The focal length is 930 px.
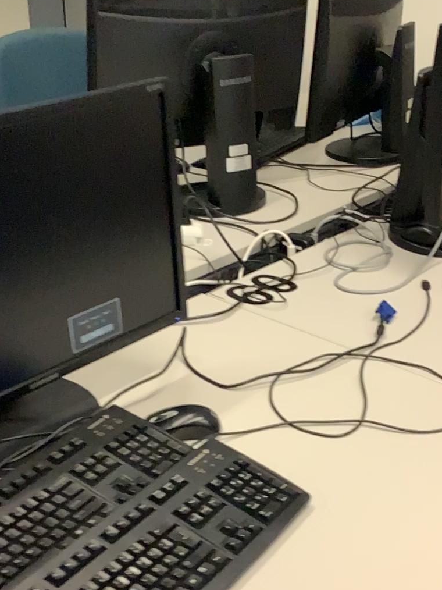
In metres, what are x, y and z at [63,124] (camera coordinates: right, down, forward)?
(-0.20, -0.22, 1.22)

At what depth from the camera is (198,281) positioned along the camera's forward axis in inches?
72.6

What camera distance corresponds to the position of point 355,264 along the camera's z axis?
1912 millimetres

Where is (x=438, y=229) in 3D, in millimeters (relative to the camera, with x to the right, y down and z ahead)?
(438, -132, 1879)

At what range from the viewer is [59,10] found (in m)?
4.50

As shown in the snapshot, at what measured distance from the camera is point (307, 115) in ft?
7.76

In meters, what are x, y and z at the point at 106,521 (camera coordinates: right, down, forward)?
(-0.13, 0.26, 1.08)

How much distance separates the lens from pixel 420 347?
5.11ft

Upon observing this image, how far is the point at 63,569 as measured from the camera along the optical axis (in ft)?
3.29

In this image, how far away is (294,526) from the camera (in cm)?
113

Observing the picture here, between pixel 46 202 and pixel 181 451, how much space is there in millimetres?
364

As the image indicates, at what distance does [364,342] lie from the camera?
1574 mm

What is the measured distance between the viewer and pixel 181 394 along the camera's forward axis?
4.63 feet
